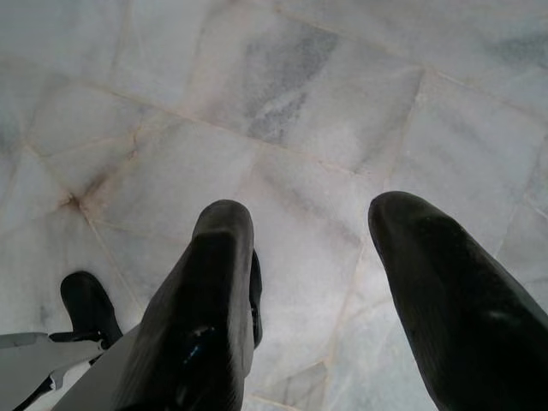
(1) How far is the spot at pixel [46, 159] from the pale marble floor at pixel [282, 112]? Roughly is fine.
Solution: 18 inches.
(2) If I'm looking through this camera, how far away is the pale marble floor at pixel [282, 112]? Roughly is fine.
Solution: 26 inches.
(3) Checking: how far is the spot at pixel [241, 131] from my camera right now? Roughly is fine.
Solution: 26 inches.
(4) Let me know the depth of the spot at pixel [275, 17]. Roughly is fine.
Solution: 26 inches.
(5) what depth is the spot at pixel [46, 159] at
Roughly is fine.
Solution: 25 inches.
(6) The spot at pixel [171, 124] is how far from the spot at pixel [44, 110]? Roughly is fine.
Solution: 9 inches.
(7) Estimate depth: the spot at pixel [44, 110]. Roughly is fine.
Solution: 25 inches.
